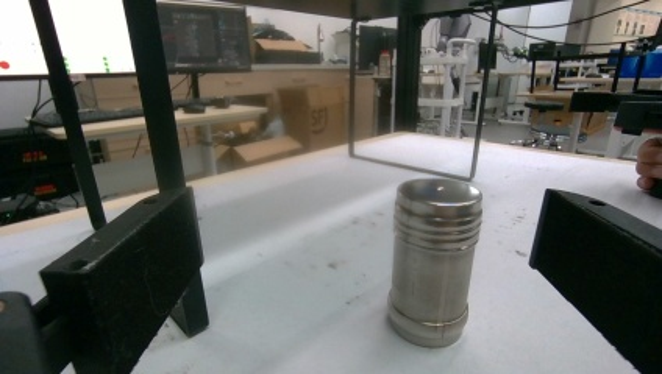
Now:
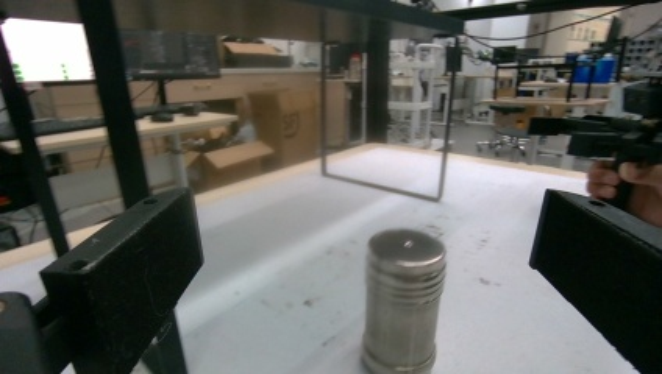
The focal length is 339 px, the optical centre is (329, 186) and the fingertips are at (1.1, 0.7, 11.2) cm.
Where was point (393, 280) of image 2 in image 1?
[424, 223]
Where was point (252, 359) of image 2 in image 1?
[273, 312]
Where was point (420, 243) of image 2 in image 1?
[455, 189]
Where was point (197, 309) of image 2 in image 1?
[220, 267]
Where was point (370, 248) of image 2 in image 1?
[400, 195]
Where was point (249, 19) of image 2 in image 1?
out of view
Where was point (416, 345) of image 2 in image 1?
[447, 298]
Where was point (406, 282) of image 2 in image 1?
[439, 226]
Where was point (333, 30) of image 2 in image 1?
[363, 3]
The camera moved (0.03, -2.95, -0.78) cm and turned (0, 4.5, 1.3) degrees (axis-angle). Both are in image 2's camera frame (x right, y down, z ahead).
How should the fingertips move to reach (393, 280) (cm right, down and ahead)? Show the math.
Match in image 1: (424, 223)
Lens distortion: small
Corrected for the turn = (424, 223) rotated by (0, -4.5, -1.3) degrees = (397, 220)
Shift in y = 220 - 280 = -60 px
Pixels from centre = 220 - 186 = 34 px
Depth = (focal length × move down - pixels from centre × move ahead) / shift = (339 × (-2.95) - 34 × (-0.78)) / (-60) = (-1000.05 - (-26.52)) / (-60) = -973.53 / (-60) = 16.2 cm
Right of the camera = (x - centre x) × depth / focal length = (393 - 329) × 16.2 / 339 = 3.1 cm
Down from the camera = (y - centre y) × depth / focal length = (280 - 186) × 16.2 / 339 = 4.5 cm
Offset = (right, down, depth) - fingertips = (3.1, 4.5, 16.2) - (1.1, 0.7, 11.2) = (2.0, 3.8, 5.0) cm
Between the fingers? no
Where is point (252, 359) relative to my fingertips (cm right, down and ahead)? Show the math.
Match in image 1: (273, 312)
Lens distortion: small
Corrected for the turn = (273, 312) rotated by (0, -4.5, -1.3) degrees = (248, 316)
Shift in y = 316 - 359 = -43 px
Pixels from centre = 316 - 186 = 130 px
Depth = (focal length × move down - pixels from centre × move ahead) / shift = (339 × (-2.95) - 130 × (-0.78)) / (-43) = (-1000.05 - (-101.4)) / (-43) = -898.65 / (-43) = 20.9 cm
Right of the camera = (x - centre x) × depth / focal length = (252 - 329) × 20.9 / 339 = -4.7 cm
Down from the camera = (y - centre y) × depth / focal length = (359 - 186) × 20.9 / 339 = 10.7 cm
Offset = (right, down, depth) - fingertips = (-4.7, 10.7, 20.9) - (1.1, 0.7, 11.2) = (-5.8, 10.0, 9.7) cm
Between the fingers? no
